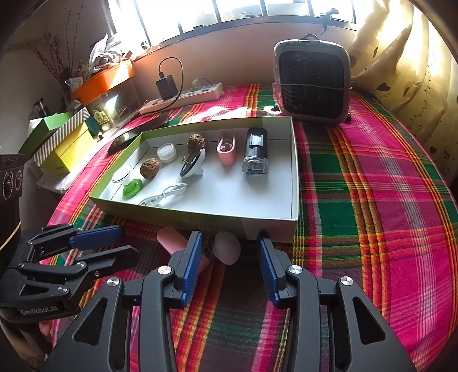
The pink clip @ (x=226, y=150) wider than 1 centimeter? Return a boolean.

true

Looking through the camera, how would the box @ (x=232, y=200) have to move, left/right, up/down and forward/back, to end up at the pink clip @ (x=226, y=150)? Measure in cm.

left by 0.6 centimeters, up by 6.0 centimeters and forward by 4.0 centimeters

